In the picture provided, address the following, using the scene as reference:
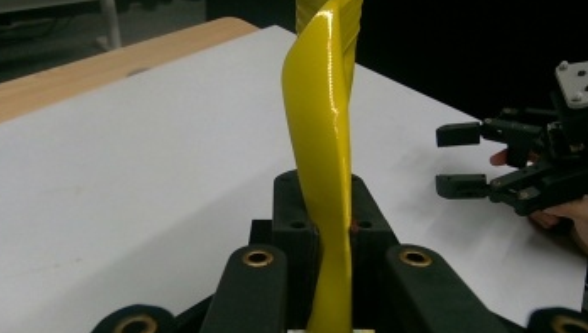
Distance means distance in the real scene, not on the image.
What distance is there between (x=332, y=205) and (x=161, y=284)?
0.209m

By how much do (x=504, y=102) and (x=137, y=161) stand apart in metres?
0.746

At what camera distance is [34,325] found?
216 mm

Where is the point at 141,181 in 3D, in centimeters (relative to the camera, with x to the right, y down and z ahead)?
(-13.4, 1.3, 31.5)

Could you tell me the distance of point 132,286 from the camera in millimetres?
246

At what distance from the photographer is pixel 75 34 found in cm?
168.2

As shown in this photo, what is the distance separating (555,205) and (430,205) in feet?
0.322

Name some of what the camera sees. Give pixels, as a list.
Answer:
- pouch (323,136)

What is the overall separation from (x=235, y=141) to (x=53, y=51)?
5.243 ft

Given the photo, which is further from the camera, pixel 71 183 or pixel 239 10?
pixel 239 10

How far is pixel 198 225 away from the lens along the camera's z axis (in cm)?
29.3

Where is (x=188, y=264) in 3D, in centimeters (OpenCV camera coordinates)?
(-7.8, 7.3, 26.6)

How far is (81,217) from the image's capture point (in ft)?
0.911

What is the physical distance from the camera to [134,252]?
264 mm

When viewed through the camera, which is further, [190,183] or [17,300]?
[190,183]

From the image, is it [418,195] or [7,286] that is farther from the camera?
[418,195]

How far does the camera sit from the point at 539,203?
290 millimetres

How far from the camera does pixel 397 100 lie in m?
0.498
